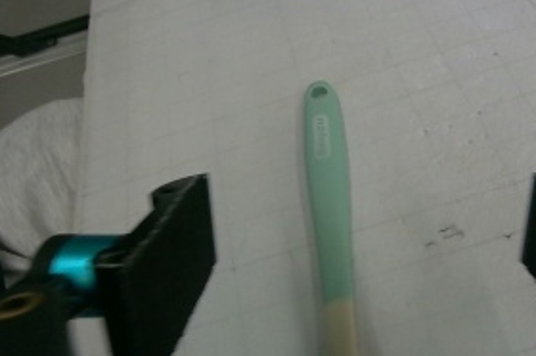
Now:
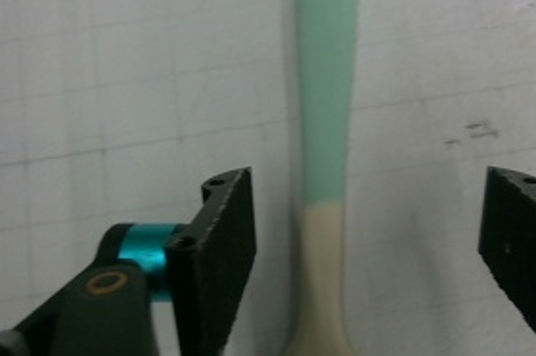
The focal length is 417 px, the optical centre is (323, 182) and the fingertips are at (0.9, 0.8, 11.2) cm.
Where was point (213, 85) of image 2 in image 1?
[254, 228]
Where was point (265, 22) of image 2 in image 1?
[286, 181]
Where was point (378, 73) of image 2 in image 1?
[368, 203]
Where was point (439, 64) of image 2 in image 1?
[411, 190]
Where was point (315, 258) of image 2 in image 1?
[336, 343]
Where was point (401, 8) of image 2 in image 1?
[378, 158]
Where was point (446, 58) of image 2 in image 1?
[416, 186]
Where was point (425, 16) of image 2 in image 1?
[396, 160]
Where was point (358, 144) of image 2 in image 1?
[361, 255]
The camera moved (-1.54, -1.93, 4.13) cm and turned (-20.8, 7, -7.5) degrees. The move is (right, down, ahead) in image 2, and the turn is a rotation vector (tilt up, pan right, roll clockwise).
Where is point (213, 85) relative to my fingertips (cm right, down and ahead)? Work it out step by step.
Match in image 1: (254, 228)
Lens distortion: small
Without the rotation = (254, 228) rotated by (20.8, -7, 7.5) degrees = (201, 60)
Disparity in y = 60 - 85 = -25 px
Pixels from centre = 60 - 182 = -122 px
Depth = (focal length · move down - pixels from centre · move ahead) / disparity = (417 · (-1.93) - (-122) · 4.13) / (-25) = (-804.81 - (-503.86)) / (-25) = -300.95 / (-25) = 12.0 cm
Right of the camera = (x - centre x) · depth / focal length = (213 - 323) · 12.0 / 417 = -3.2 cm
Down from the camera = (y - centre y) · depth / focal length = (85 - 182) · 12.0 / 417 = -2.8 cm
From the fingertips = (right, down, depth) - fingertips = (-3.2, -2.8, 12.0) - (0.9, 0.8, 11.2) = (-4.1, -3.6, 0.8) cm
Between the fingers? no
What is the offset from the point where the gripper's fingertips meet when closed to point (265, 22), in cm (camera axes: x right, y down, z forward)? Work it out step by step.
Match in image 1: (286, 181)
Lens distortion: small
Without the rotation = (286, 181) rotated by (20.8, -7, 7.5) degrees = (240, 12)
Disparity in x = 240 - 265 = -25 px
Pixels from centre = 240 - 323 = -83 px
Depth = (focal length · move right - pixels from centre · move ahead) / disparity = (417 · (-1.54) - (-83) · 4.13) / (-25) = (-642.18 - (-342.79)) / (-25) = -299.39 / (-25) = 12.0 cm
Right of the camera = (x - centre x) · depth / focal length = (265 - 323) · 12.0 / 417 = -1.7 cm
Down from the camera = (y - centre y) · depth / focal length = (22 - 182) · 12.0 / 417 = -4.6 cm
From the fingertips = (right, down, depth) - fingertips = (-1.7, -4.6, 12.0) - (0.9, 0.8, 11.2) = (-2.6, -5.4, 0.8) cm
Between the fingers? no
